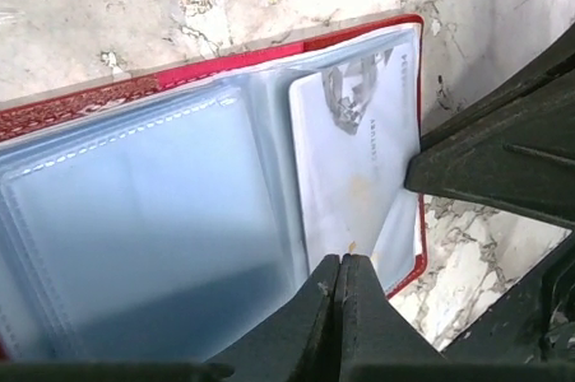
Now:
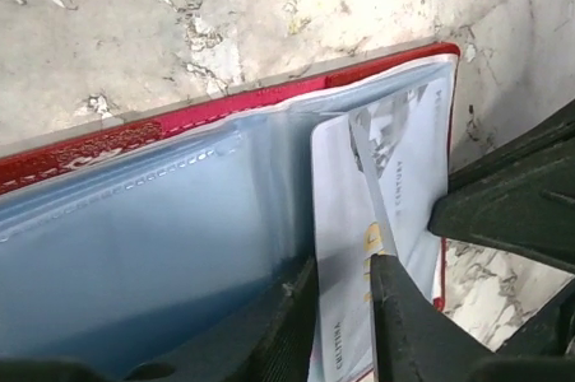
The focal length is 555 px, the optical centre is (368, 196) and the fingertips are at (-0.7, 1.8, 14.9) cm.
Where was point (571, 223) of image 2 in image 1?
[535, 174]
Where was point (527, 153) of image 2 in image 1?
[489, 111]
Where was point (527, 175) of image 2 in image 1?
[490, 129]
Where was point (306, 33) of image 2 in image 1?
[285, 4]
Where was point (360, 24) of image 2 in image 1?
out of view
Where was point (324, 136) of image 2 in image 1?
[300, 92]
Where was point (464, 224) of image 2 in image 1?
[437, 179]
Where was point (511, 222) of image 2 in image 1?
[480, 175]
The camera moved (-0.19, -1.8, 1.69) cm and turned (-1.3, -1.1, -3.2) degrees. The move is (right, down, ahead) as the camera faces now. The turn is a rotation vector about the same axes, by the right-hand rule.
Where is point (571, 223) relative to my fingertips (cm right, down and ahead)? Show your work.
Same point in image 1: (535, 174)
Lens distortion: small
Without the rotation = (535, 174) rotated by (1.3, 1.1, 3.2) degrees = (548, 171)
Disparity in y = 171 - 223 = -52 px
Pixels from centre = 171 - 196 = -25 px
Depth = (focal length * move down - pixels from centre * move ahead) / disparity = (555 * (-1.8) - (-25) * 1.69) / (-52) = (-999 - (-42.25)) / (-52) = -956.75 / (-52) = 18.4 cm
Right of the camera = (x - centre x) * depth / focal length = (571 - 368) * 18.4 / 555 = 6.7 cm
Down from the camera = (y - centre y) * depth / focal length = (223 - 196) * 18.4 / 555 = 0.9 cm
Offset = (right, down, depth) - fingertips = (6.7, 0.9, 18.4) - (-0.7, 1.8, 14.9) = (7.4, -0.9, 3.5) cm
Between the fingers? no
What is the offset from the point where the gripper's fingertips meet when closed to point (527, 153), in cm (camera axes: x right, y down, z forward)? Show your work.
Same point in image 1: (489, 111)
Lens distortion: small
Without the rotation = (489, 111) rotated by (1.3, 1.1, 3.2) degrees = (506, 105)
Disparity in y = 105 - 153 = -48 px
Pixels from centre = 105 - 196 = -91 px
Depth = (focal length * move down - pixels from centre * move ahead) / disparity = (555 * (-1.8) - (-91) * 1.69) / (-48) = (-999 - (-153.79)) / (-48) = -845.21 / (-48) = 17.6 cm
Right of the camera = (x - centre x) * depth / focal length = (527 - 368) * 17.6 / 555 = 5.0 cm
Down from the camera = (y - centre y) * depth / focal length = (153 - 196) * 17.6 / 555 = -1.4 cm
Offset = (right, down, depth) - fingertips = (5.0, -1.4, 17.6) - (-0.7, 1.8, 14.9) = (5.7, -3.2, 2.7) cm
Between the fingers? no
